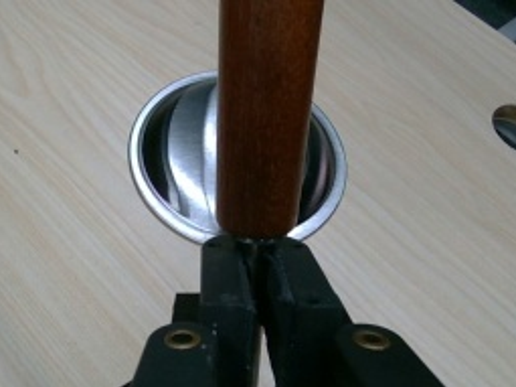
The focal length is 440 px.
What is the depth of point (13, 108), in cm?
29.9
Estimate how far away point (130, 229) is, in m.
0.268
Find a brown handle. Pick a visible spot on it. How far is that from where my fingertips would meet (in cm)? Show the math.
Where the fingertips would meet: at (248, 268), depth ≈ 11.2 cm
Brown handle: at (270, 27), depth ≈ 7.7 cm
Ahead = object depth - fingertip depth = 7.7 - 11.2 = -3.5 cm
Right of the fingertips ≈ 0.1 cm
Down from the fingertips ≈ -4.4 cm
Total distance = √(ahead² + right² + down²) = √((-3.5)² + 0.1² + (-4.4)²) = 5.6 cm
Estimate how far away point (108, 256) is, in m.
0.260
